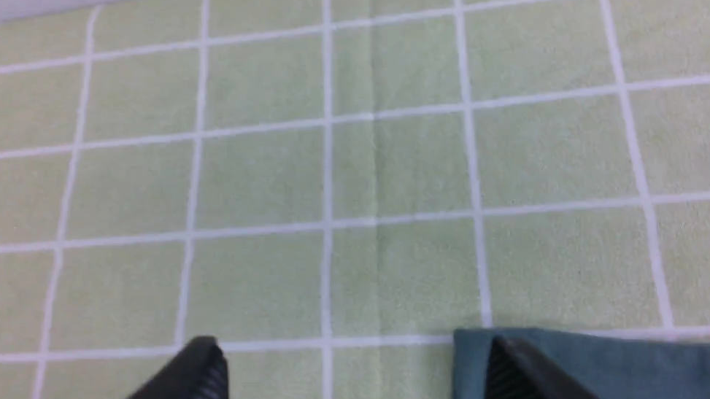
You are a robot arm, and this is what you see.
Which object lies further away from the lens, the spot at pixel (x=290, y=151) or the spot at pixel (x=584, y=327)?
spot at pixel (x=290, y=151)

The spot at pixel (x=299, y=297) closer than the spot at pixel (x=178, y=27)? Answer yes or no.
yes

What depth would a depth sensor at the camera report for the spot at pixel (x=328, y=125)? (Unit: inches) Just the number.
8.6

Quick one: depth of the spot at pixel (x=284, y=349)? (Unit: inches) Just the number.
7.5

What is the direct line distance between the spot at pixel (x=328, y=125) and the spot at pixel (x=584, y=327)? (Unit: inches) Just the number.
4.0

